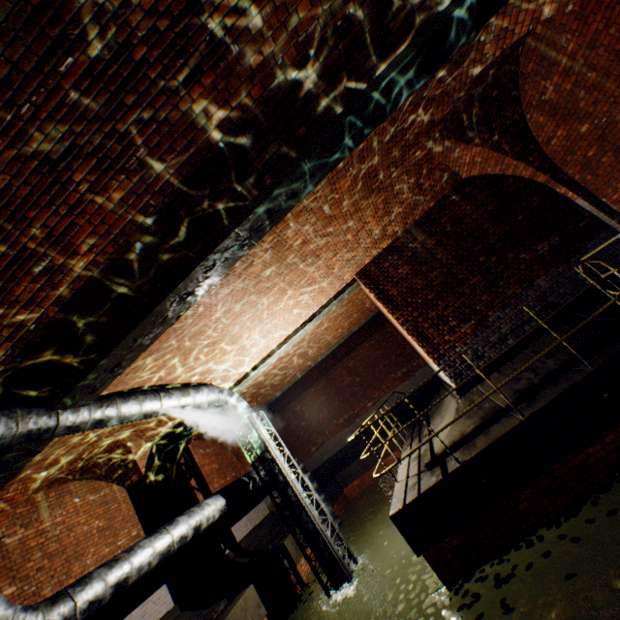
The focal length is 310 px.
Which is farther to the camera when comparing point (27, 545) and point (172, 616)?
point (172, 616)

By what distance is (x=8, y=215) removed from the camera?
9.21 feet

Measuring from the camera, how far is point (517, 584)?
4582 mm

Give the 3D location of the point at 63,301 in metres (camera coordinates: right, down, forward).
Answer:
(-2.94, -0.10, 3.70)

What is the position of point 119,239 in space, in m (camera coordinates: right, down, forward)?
(-2.17, -0.80, 3.53)

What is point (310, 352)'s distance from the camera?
12969 millimetres

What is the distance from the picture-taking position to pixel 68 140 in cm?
266

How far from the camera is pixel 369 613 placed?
6926 millimetres

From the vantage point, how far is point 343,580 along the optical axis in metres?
7.33

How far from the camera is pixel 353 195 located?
19.7 ft

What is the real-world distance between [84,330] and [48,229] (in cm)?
156

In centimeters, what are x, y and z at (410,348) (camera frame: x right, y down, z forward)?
(556, 212, 1720)

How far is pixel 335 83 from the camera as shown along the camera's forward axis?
3.54 meters

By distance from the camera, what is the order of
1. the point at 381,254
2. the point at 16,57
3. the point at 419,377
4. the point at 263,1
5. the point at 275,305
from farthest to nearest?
the point at 419,377, the point at 381,254, the point at 275,305, the point at 263,1, the point at 16,57

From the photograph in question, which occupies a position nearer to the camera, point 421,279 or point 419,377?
point 421,279

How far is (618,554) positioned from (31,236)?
8200 mm

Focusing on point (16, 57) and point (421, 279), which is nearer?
point (16, 57)

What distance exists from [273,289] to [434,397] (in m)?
9.38

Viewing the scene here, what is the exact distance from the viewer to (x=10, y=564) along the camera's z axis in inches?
253

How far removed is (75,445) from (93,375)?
140 inches

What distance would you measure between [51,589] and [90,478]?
8.20 ft

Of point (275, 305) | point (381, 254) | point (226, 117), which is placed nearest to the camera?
point (226, 117)

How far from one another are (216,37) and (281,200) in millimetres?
1763
